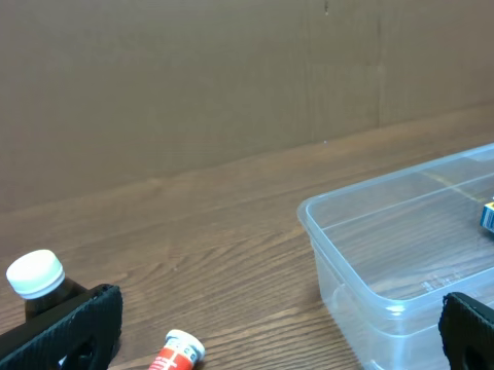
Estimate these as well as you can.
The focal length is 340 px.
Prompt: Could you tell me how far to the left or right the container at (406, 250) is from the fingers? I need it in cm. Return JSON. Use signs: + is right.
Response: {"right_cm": 13.2}

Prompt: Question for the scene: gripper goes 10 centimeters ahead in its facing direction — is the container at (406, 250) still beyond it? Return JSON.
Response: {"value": true}

